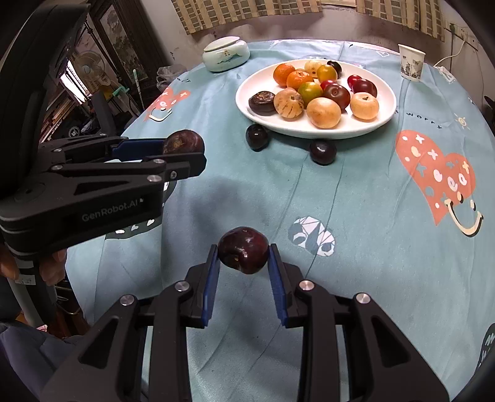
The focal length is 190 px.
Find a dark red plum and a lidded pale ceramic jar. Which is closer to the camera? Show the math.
Dark red plum: at (243, 250), depth ≈ 11.5 cm
Lidded pale ceramic jar: at (226, 54), depth ≈ 38.7 cm
Comparison: 11.5 < 38.7
Closer to the camera: dark red plum
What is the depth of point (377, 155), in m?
0.183
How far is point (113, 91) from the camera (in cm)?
154.7
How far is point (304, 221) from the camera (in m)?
0.177
